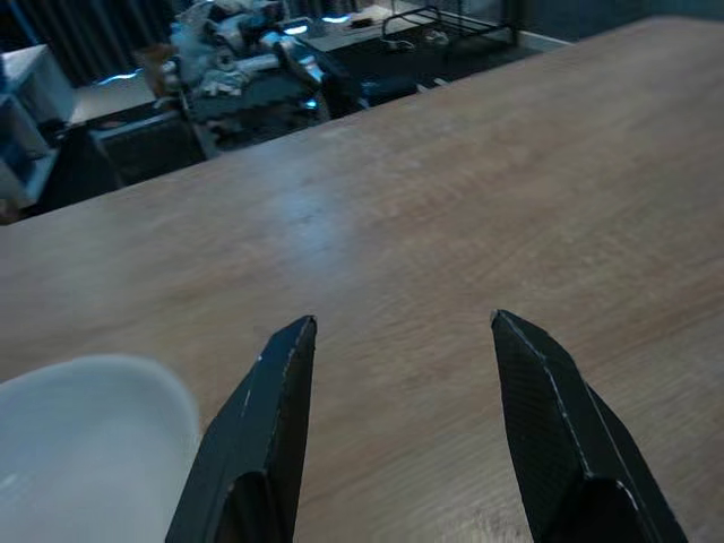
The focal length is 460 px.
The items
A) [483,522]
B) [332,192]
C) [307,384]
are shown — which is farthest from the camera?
[332,192]

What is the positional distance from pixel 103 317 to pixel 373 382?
20.5cm

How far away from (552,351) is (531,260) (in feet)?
0.71

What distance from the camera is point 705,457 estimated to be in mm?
186

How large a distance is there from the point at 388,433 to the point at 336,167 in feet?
0.94

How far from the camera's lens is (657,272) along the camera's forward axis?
264 millimetres

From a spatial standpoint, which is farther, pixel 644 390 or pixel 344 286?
pixel 344 286

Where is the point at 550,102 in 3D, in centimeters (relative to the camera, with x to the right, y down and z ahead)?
(18.9, -17.6, 47.2)

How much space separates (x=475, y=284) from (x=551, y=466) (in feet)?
0.70

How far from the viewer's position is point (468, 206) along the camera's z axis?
0.35 m

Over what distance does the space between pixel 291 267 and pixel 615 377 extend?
21.0cm

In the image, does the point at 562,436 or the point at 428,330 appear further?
the point at 428,330

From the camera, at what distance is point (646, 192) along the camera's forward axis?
1.064 feet

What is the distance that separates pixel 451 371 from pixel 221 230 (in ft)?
0.78

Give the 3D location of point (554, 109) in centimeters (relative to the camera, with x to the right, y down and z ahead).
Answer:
(18.8, -16.4, 45.7)

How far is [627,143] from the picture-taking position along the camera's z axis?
1.253 ft

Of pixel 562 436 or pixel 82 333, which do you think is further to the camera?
pixel 82 333

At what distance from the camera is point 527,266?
0.29 metres

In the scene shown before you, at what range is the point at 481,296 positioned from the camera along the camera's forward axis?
274 mm

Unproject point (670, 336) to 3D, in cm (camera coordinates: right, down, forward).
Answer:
(15.2, 3.1, 23.0)

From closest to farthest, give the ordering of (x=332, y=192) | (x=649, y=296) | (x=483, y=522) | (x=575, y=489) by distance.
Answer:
(x=575, y=489), (x=483, y=522), (x=649, y=296), (x=332, y=192)

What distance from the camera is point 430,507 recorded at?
0.19 meters

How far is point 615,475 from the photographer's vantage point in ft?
0.21
